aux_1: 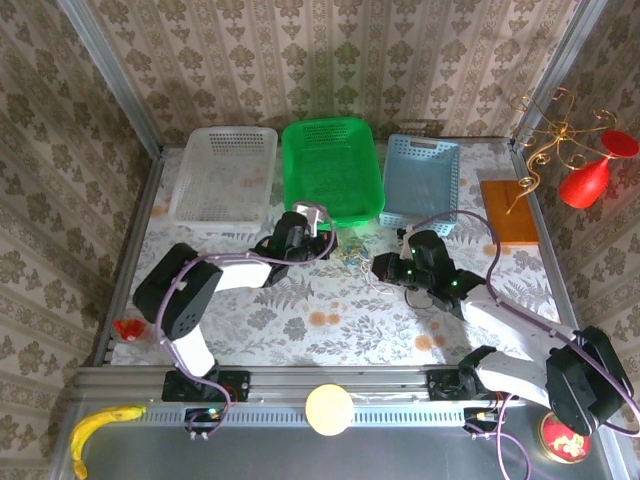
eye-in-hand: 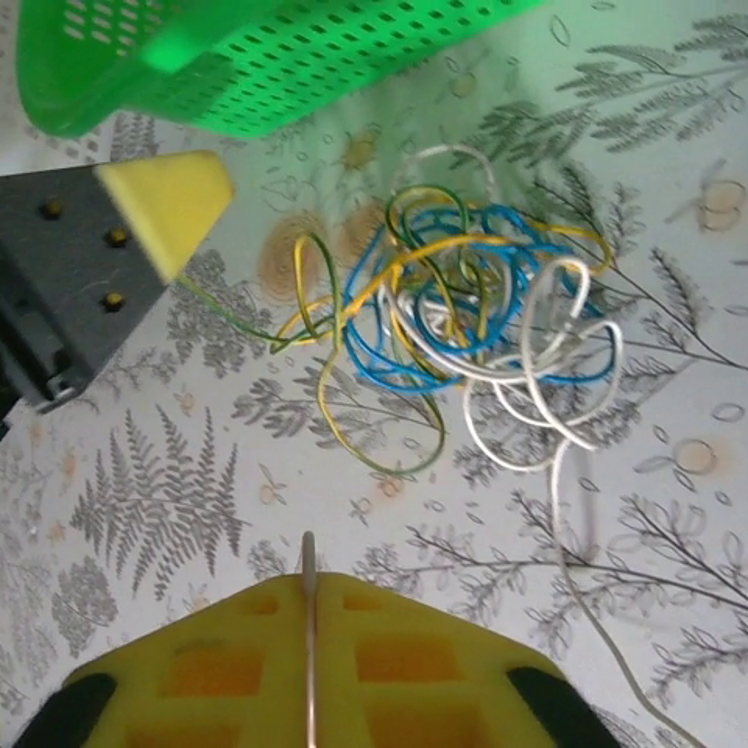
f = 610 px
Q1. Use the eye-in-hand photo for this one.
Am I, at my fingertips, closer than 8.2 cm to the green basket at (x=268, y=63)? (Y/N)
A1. N

